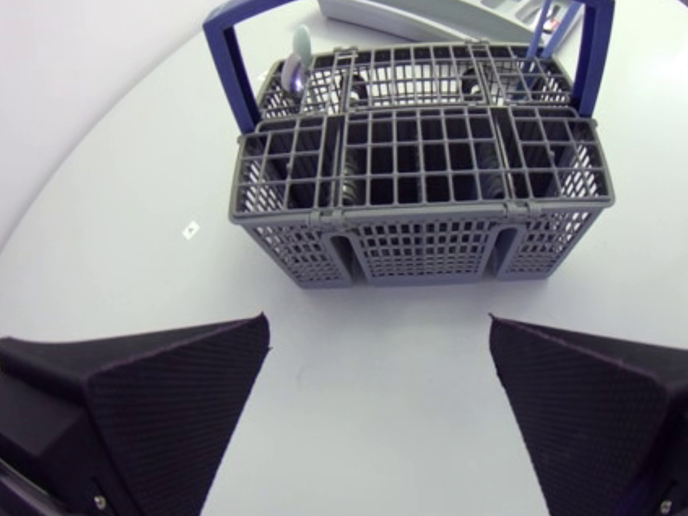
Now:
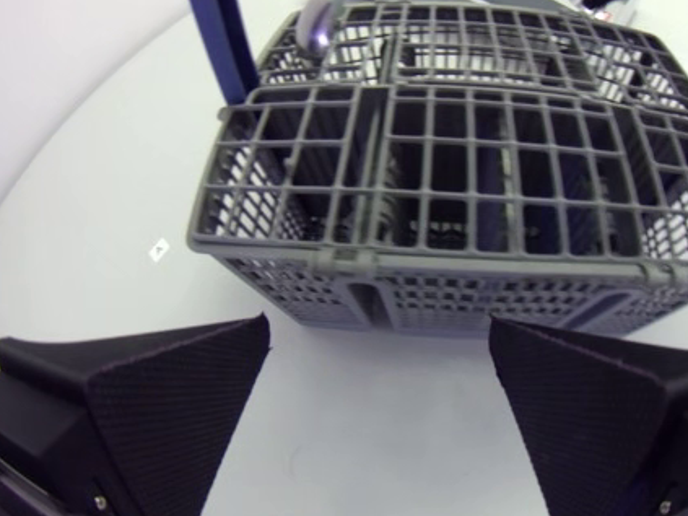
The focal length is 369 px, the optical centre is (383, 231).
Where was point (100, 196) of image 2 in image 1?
[133, 193]
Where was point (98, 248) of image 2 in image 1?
[135, 234]
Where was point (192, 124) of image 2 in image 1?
[210, 133]
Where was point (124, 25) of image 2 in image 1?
[138, 47]
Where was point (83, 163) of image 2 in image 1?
[113, 167]
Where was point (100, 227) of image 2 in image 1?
[135, 217]
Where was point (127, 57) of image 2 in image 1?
[142, 76]
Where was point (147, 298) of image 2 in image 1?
[182, 267]
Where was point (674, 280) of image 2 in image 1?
[530, 207]
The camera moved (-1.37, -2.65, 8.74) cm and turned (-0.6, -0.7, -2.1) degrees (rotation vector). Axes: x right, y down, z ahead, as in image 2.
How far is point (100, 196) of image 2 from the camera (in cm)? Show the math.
Match in image 1: (133, 193)
Lens distortion: too large to triangulate
Depth ≈ 29.4 cm
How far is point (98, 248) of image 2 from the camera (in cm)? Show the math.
Match in image 1: (135, 234)
Lens distortion: too large to triangulate
Depth ≈ 26.5 cm
